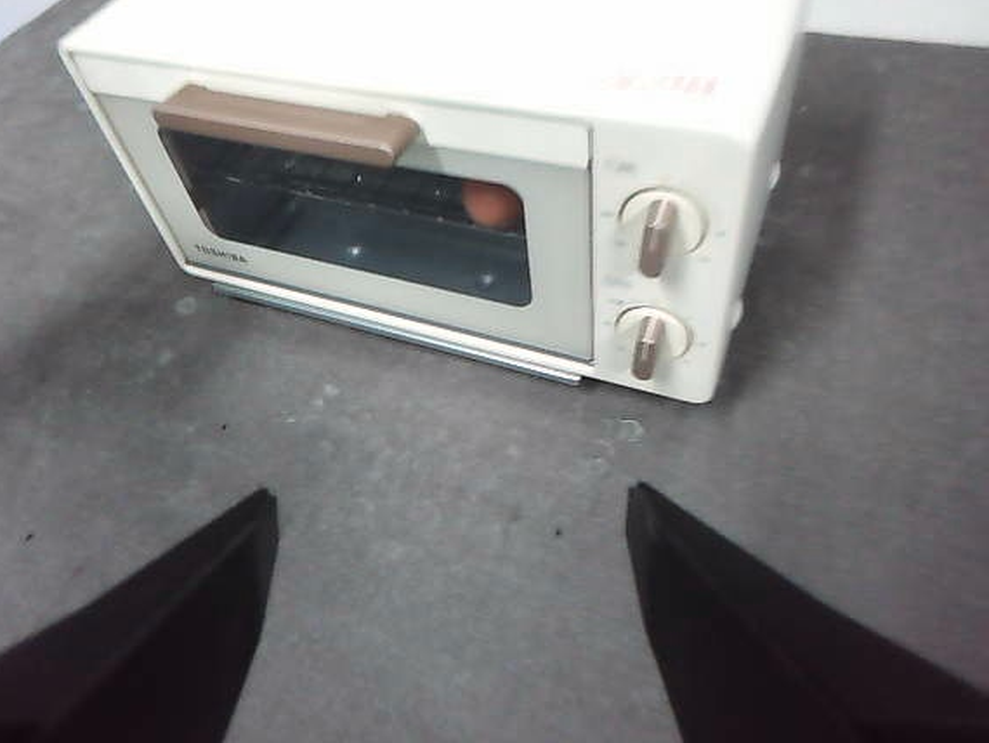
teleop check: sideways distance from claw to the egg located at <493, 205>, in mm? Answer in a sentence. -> The off-center distance of the egg located at <493, 205> from the gripper centerline is 24 millimetres to the right.
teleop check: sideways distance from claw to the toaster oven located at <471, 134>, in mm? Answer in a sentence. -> The off-center distance of the toaster oven located at <471, 134> from the gripper centerline is 10 millimetres to the right.
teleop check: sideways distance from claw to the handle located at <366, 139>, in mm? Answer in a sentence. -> The off-center distance of the handle located at <366, 139> from the gripper centerline is 36 millimetres to the left.
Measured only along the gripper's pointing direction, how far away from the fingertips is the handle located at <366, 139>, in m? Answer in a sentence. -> The forward offset of the handle located at <366, 139> from the gripper's fingertips along the gripper's axis is 0.245 metres.
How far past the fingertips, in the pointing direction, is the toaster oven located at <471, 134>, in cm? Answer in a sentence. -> The fingertips would draw even with the toaster oven located at <471, 134> after a forward move of 25.0 centimetres.
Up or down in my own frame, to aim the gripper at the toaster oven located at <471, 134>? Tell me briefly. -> It's up.
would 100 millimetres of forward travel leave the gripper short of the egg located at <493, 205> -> Yep.
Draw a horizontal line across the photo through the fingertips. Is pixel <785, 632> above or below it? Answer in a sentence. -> Pixel <785, 632> appears below the fingertips in the photo.
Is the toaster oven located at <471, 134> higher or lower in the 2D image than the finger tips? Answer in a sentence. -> The toaster oven located at <471, 134> is higher in the 2D image.
